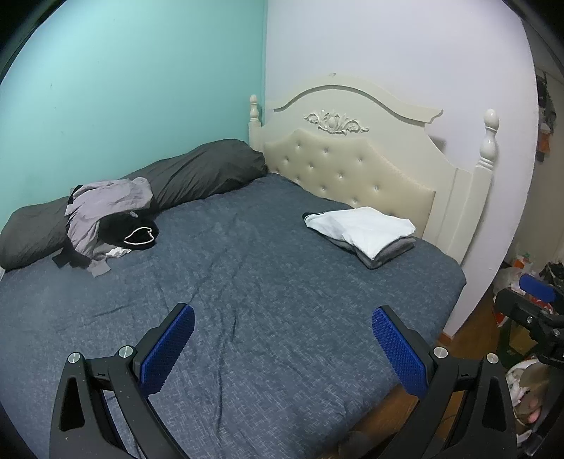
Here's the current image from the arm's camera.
The direct distance between the surface at <213, 245> and the surface at <263, 59> works out to 143.5 cm.
Looking at the surface at <263, 59> and the surface at <159, 304>, what sits nearer the lens is the surface at <159, 304>.
The camera is separated from the surface at <382, 360> by 37.3 cm.
In camera coordinates, the surface at <447, 233> has a depth of 64.7 cm.
The depth of the surface at <234, 242> exceeds that of the surface at <226, 353> by 38.1 cm.
As the crow flies, the surface at <234, 242> to the surface at <226, 353> is 45.4 cm.
